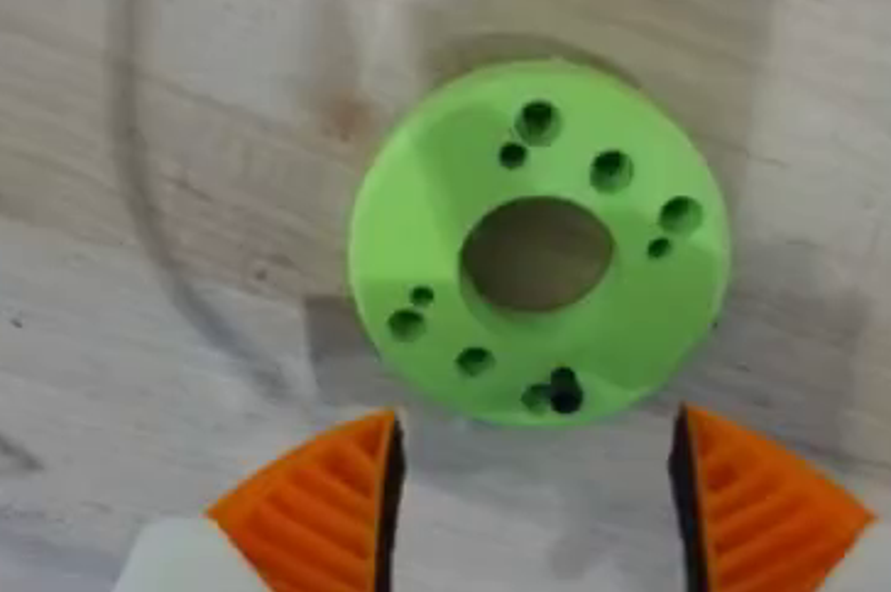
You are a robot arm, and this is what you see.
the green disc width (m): 0.085
